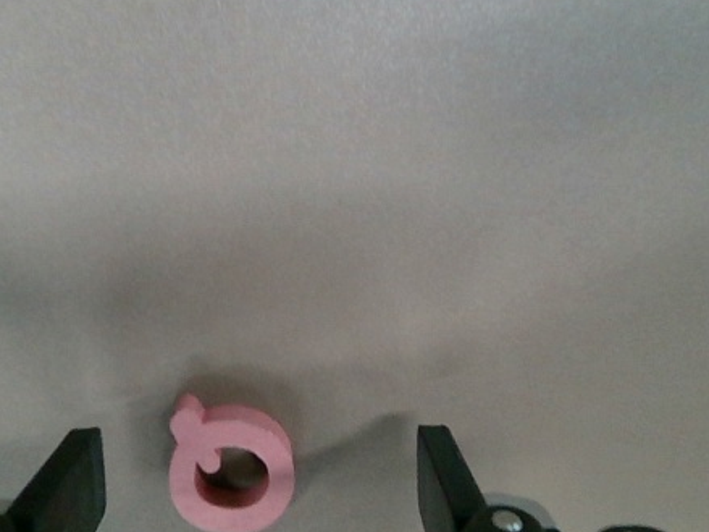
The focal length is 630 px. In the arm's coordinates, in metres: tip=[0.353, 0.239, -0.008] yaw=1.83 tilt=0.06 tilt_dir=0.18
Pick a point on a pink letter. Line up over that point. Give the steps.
Pink letter: pixel (233, 469)
Going straight down, the gripper lands at: (259, 445)
Error right in the image: about -0.007 m
Error up in the image: about -0.006 m
Image right, in the arm's axes = (cos(yaw), sin(yaw)) = (cos(1.83), sin(1.83)) = (-0.256, 0.967)
Image up, in the arm's axes = (-sin(yaw), cos(yaw)) = (-0.967, -0.256)
Move = error right * image right + error up * image up = -0.007 * (-0.256, 0.967) + (-0.006) * (-0.967, -0.256) = (0.008, -0.005) m
Target = tip + move = (0.353, 0.239) + (0.008, -0.005) = (0.361, 0.234) m
Distance to move = sqrt(0.008^2 + (-0.005)^2) = 0.009 m
Lined up to begin with (within 0.02 m)? 0.009 < 0.02, so yes
